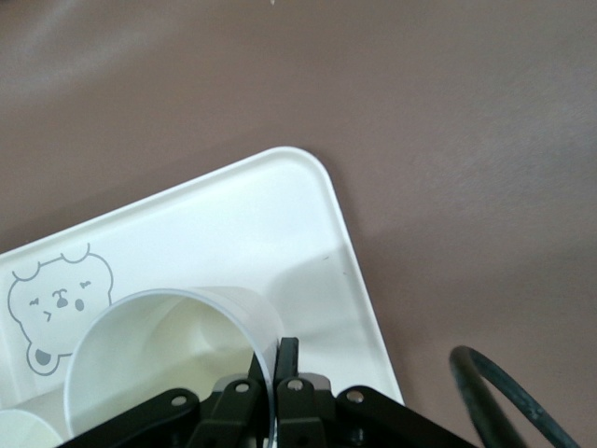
Estimate how far from the lens the tray seen at (308, 215) is. Measure in m. Format: JSON
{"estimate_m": 0.250}
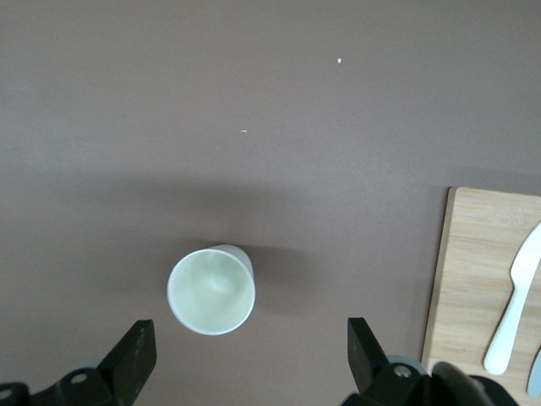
Estimate how far from the lens the white utensil seen at (513, 306) is. Measure in m. Format: JSON
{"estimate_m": 0.335}
